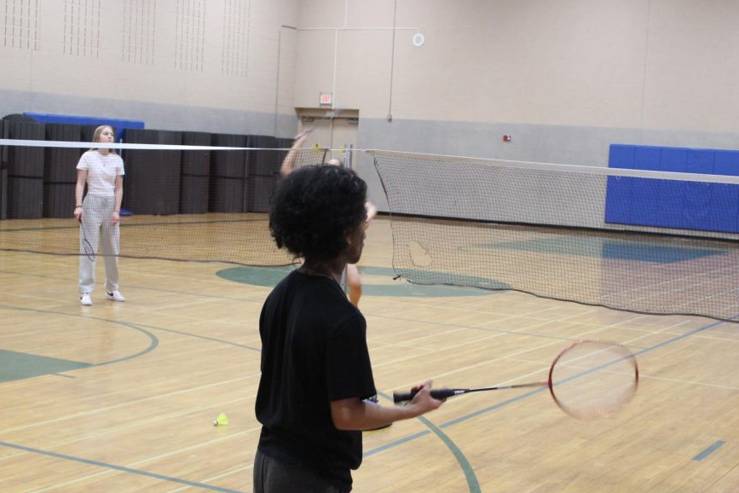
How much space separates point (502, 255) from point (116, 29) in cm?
1078

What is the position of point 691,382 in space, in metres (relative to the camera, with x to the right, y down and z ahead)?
(2.91, 1.23, 9.16)

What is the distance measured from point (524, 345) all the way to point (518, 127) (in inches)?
668

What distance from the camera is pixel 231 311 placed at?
38.8 ft

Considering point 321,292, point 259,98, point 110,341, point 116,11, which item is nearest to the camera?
point 321,292

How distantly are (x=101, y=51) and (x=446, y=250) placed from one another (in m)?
9.44

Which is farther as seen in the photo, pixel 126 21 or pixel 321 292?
pixel 126 21

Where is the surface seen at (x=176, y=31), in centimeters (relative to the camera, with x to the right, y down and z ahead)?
(-477, -528, 2555)

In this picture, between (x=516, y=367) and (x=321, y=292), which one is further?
(x=516, y=367)

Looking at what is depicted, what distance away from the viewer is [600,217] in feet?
84.8

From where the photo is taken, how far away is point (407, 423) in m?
7.46

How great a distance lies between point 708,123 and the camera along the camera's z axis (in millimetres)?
24504

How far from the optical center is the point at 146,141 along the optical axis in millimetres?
23786

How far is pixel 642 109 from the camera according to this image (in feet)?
83.1

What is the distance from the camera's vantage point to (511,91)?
88.3 feet

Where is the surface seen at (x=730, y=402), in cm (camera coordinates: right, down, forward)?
(301, 129, 844)

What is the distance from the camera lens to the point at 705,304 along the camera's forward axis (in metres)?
14.3

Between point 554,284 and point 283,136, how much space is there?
49.5 ft

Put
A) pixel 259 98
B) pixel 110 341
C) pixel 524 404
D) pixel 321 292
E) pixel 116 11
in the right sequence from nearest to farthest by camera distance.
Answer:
pixel 321 292 → pixel 524 404 → pixel 110 341 → pixel 116 11 → pixel 259 98

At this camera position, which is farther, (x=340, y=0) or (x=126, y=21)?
(x=340, y=0)

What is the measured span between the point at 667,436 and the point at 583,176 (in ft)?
68.2

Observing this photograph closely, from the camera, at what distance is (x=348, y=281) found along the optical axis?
8743 mm

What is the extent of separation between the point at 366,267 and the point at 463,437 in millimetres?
9929
